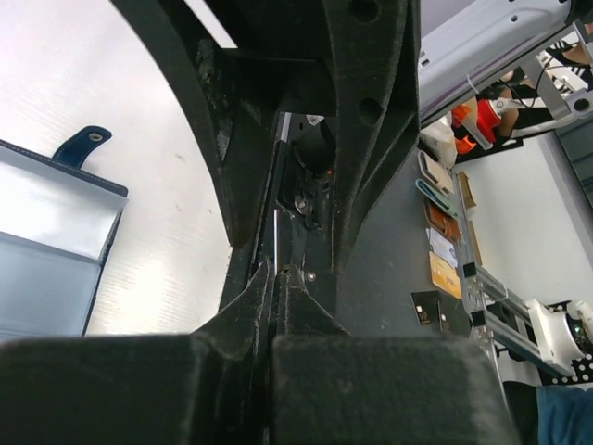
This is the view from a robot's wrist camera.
Q: How far is the surface at (x=360, y=199) from me, looking through this camera, in cm? Format: JSON
A: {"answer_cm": 16.2}
Q: Of the surface at (x=524, y=170) and the surface at (x=541, y=30), is the latter farther from the camera? Format: JSON
A: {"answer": false}
Q: Which one is less deep in the scene, the surface at (x=562, y=276) or the surface at (x=440, y=278)? Format: JSON
A: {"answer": "surface at (x=440, y=278)"}
Q: Would you say the surface at (x=570, y=186) sits under 520 centimeters away from the camera? Format: JSON
A: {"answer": true}
Q: Camera distance of the surface at (x=551, y=322), in cm? Format: JSON
A: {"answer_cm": 90.4}
Q: distance from the surface at (x=570, y=186) to the surface at (x=562, y=276), in cm? Format: JSON
A: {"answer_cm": 58.6}
